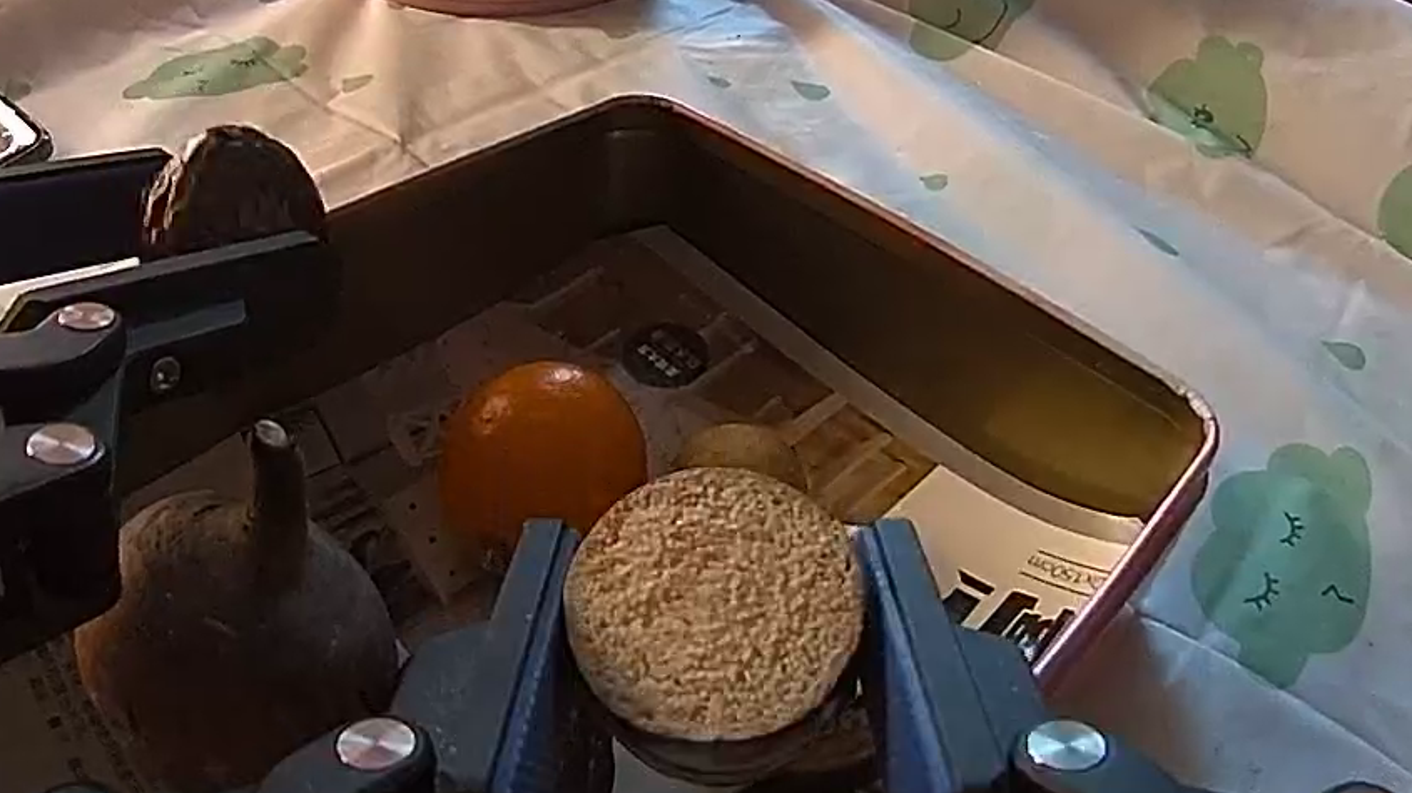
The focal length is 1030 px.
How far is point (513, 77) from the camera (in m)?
0.336
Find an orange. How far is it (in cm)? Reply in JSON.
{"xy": [543, 439], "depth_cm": 16.5}
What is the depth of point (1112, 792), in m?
0.069
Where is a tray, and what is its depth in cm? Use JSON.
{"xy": [1026, 409], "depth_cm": 19.1}
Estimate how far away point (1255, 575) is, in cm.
18.3
